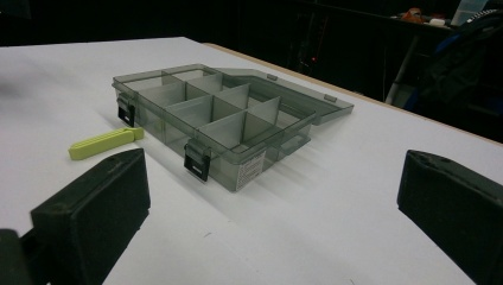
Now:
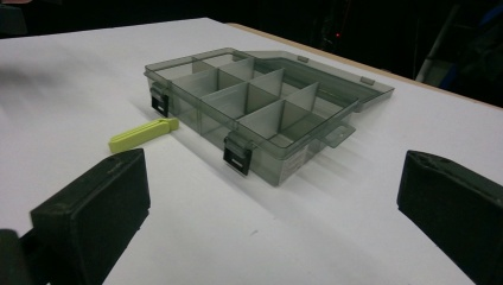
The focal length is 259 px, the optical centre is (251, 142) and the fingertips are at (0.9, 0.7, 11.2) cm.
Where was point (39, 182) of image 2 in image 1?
out of view
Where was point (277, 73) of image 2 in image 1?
[242, 87]
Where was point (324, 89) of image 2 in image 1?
[286, 104]
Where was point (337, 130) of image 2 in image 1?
[293, 139]
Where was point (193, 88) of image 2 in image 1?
[161, 100]
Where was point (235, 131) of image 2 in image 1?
[195, 138]
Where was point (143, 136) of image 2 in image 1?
[106, 143]
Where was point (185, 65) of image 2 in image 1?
[155, 79]
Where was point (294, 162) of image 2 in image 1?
[252, 168]
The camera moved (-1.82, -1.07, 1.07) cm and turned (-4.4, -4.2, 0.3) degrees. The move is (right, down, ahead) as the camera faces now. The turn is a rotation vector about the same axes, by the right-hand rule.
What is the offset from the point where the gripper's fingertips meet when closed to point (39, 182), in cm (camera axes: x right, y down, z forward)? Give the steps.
Same point in image 1: out of view, so can't triangulate
Depth: about 19.3 cm
Right of the camera = (x - centre x) * depth / focal length = (39 - 251) * 19.3 / 259 = -15.8 cm
Down from the camera = (y - centre y) * depth / focal length = (182 - 142) * 19.3 / 259 = 3.0 cm
From the fingertips = (right, down, depth) - fingertips = (-15.8, 3.0, 19.3) - (0.9, 0.7, 11.2) = (-16.7, 2.3, 8.1) cm
Between the fingers? no
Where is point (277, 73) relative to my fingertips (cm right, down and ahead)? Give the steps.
Same point in image 1: (242, 87)
Lens distortion: small
Corrected for the turn = (242, 87) rotated by (4.4, 4.2, -0.3) degrees = (261, 66)
Parallax in x = 261 - 277 = -16 px
Pixels from centre = 261 - 251 = 10 px
Depth = (focal length * move right - pixels from centre * move ahead) / parallax = (259 * (-1.82) - 10 * 1.07) / (-16) = (-471.38 - 10.7) / (-16) = -482.08 / (-16) = 30.1 cm
Right of the camera = (x - centre x) * depth / focal length = (277 - 251) * 30.1 / 259 = 3.0 cm
Down from the camera = (y - centre y) * depth / focal length = (73 - 142) * 30.1 / 259 = -8.0 cm
From the fingertips = (right, down, depth) - fingertips = (3.0, -8.0, 30.1) - (0.9, 0.7, 11.2) = (2.1, -8.7, 18.9) cm
Between the fingers? no
